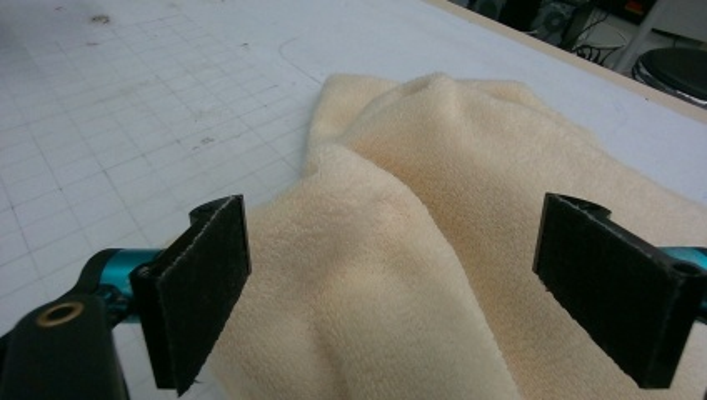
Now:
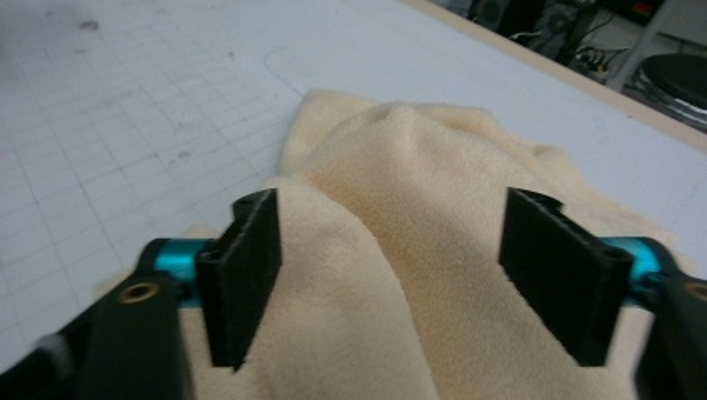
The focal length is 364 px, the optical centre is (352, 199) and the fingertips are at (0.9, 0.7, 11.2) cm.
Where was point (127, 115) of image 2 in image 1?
[146, 104]
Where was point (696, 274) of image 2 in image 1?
out of view
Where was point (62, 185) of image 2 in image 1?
[85, 172]
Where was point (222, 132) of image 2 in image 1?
[243, 118]
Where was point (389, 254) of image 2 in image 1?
[440, 222]
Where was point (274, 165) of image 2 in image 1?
[299, 149]
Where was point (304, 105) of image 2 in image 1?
[326, 90]
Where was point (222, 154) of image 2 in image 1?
[245, 139]
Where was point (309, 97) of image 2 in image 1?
[331, 82]
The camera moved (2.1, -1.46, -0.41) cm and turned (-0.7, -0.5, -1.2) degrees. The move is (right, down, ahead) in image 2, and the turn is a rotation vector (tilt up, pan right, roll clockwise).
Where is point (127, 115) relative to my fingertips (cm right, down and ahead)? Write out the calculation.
Same point in image 1: (146, 104)
Lens distortion: small
Corrected for the turn = (146, 104) rotated by (0.7, 0.5, 1.2) degrees = (152, 95)
Shift in x = 152 − 127 = 25 px
Pixels from centre = 152 − 352 = -200 px
Depth = (focal length × move right − pixels from centre × move ahead) ÷ shift = (364 × 2.1 − (-200) × (-0.41)) ÷ 25 = (764.4 − 82) ÷ 25 = 682.4 ÷ 25 = 27.3 cm
Right of the camera ≈ -17.1 cm
Down from the camera ≈ -6.4 cm
Offset = (right, down, depth) − fingertips = (-17.1, -6.4, 27.3) − (0.9, 0.7, 11.2) = (-18.0, -7.1, 16.1) cm
Is that point where the fingertips would close? no
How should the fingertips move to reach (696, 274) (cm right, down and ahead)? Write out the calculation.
Same point in image 1: out of view, so can't triangulate
Estimated depth ≈ 22.5 cm
Right of the camera ≈ 21.4 cm
Down from the camera ≈ 4.7 cm
Offset = (right, down, depth) − fingertips = (21.4, 4.7, 22.5) − (0.9, 0.7, 11.2) = (20.5, 4.0, 11.3) cm
Is that point where the fingertips would close? no
